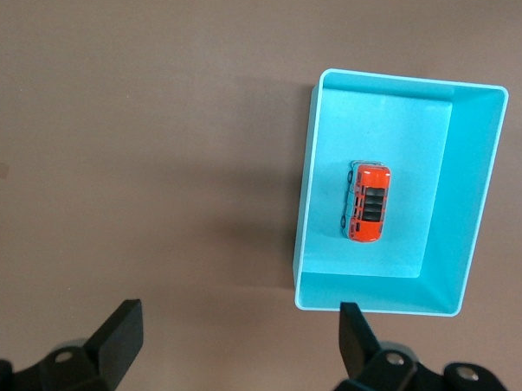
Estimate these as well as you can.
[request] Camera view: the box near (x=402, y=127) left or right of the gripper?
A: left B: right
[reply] B
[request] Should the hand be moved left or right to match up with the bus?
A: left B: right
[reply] B
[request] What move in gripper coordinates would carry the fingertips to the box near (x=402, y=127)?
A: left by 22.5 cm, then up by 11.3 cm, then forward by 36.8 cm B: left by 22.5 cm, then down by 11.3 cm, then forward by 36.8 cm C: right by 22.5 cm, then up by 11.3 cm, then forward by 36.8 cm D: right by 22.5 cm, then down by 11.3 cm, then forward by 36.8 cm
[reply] C
